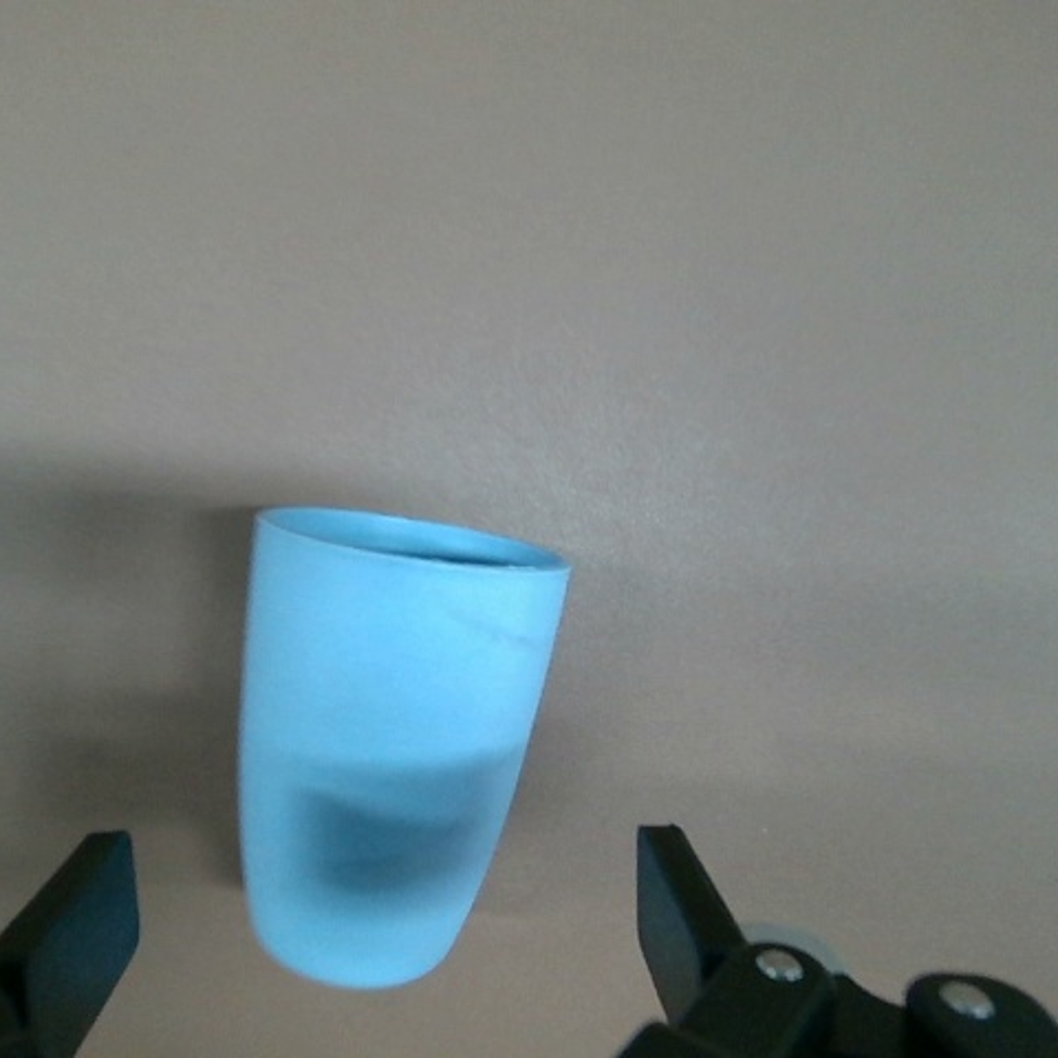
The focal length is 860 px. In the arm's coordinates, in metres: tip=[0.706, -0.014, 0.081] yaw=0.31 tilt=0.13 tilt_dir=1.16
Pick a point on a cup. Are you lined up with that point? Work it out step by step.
Cup: at (395, 706)
Spot straight below the gripper: (385, 816)
Error right in the image ≈ 0.002 m
Error up in the image ≈ 0.023 m
Image right, in the arm's axes = (cos(yaw), sin(yaw)) = (cos(0.31), sin(0.31)) = (0.952, 0.305)
Image up, in the arm's axes = (-sin(yaw), cos(yaw)) = (-0.305, 0.952)
Move = error right × image right + error up × image up = 0.002 × (0.952, 0.305) + 0.023 × (-0.305, 0.952) = (-0.005, 0.023) m
New position = tip + move = (0.706, -0.014) + (-0.005, 0.023) = (0.701, 0.009) m
Length of the move = √((-0.005)² + 0.023²) = 0.024 m
Lined up (within 0.02 m)? 0.024 ≥ 0.02, so no
